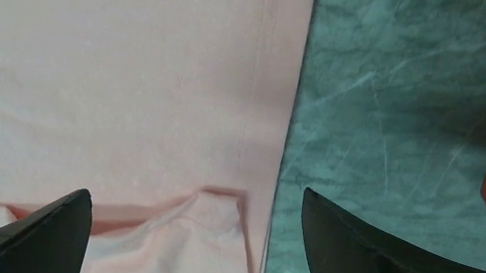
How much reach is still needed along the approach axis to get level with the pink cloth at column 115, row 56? Looking down the gripper's axis, the fingertips are behind the pink cloth by 0.103 m.
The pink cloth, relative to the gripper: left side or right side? Aligning the TCP with the pink cloth requires a shift to the left.
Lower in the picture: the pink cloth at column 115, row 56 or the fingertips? In the picture, the fingertips appear lower than the pink cloth at column 115, row 56.
